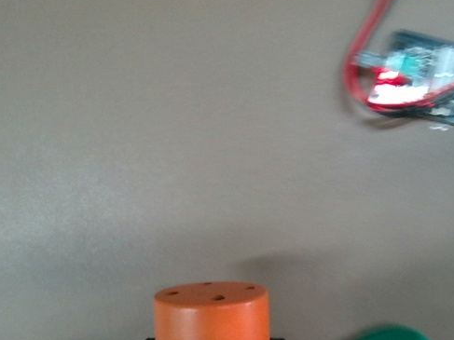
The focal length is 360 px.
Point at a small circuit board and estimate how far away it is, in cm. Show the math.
Pixel: (437, 79)
Edge pixels: (420, 114), (437, 39)
Size in pixels = sqrt((437 - 420)^2 + (114 - 39)^2) = 77 px
True size ≈ 3.5 cm
Distance = focal length * true size / size in pixels = 360 * 3.5 / 77 = 16.4 cm
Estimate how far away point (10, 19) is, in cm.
19.2
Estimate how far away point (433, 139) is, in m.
0.182
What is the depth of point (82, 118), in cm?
19.4
